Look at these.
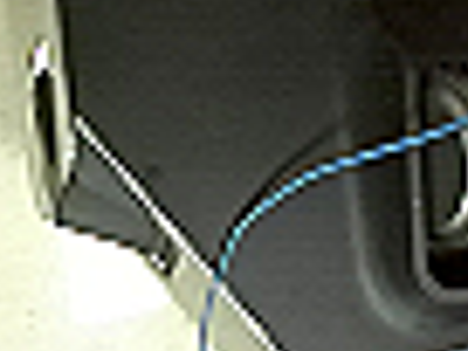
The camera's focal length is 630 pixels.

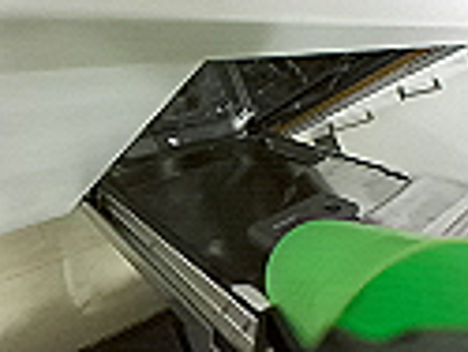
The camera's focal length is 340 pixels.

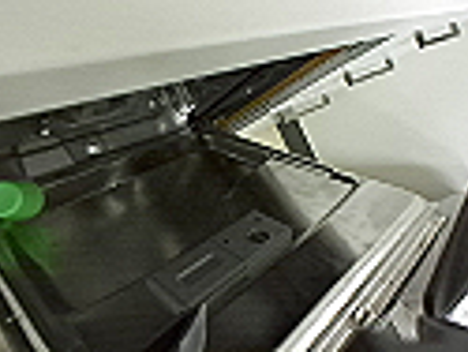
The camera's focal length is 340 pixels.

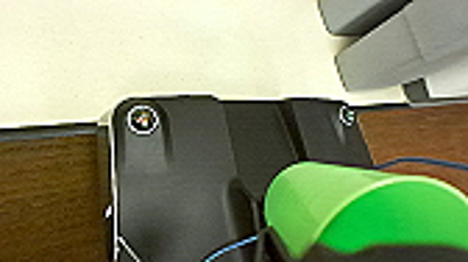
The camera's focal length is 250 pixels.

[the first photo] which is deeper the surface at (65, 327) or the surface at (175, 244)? The surface at (65, 327)
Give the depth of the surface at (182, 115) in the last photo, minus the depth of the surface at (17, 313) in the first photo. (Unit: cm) -21.5 centimetres
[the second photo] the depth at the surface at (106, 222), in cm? Approximately 63.0 centimetres
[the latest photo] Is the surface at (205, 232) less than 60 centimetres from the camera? Yes
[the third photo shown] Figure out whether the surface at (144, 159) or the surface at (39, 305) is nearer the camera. The surface at (39, 305)
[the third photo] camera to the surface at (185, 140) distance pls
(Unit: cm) Approximately 88.2 centimetres
